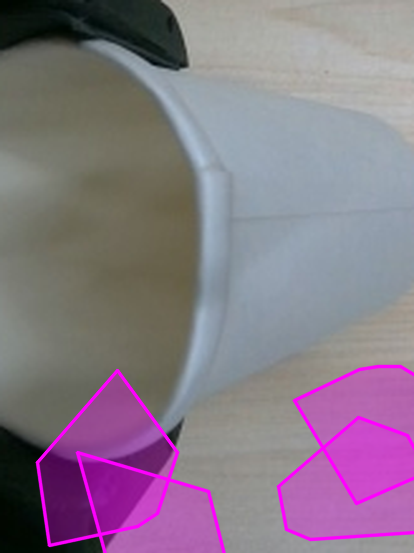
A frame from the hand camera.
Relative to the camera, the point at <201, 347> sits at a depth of six centimetres.
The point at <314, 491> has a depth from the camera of nineteen centimetres.
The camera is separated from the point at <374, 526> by nineteen centimetres.
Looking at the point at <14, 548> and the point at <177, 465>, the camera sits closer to the point at <14, 548>.
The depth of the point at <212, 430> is nineteen centimetres.
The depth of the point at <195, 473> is nineteen centimetres.
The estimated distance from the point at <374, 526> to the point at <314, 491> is two centimetres.
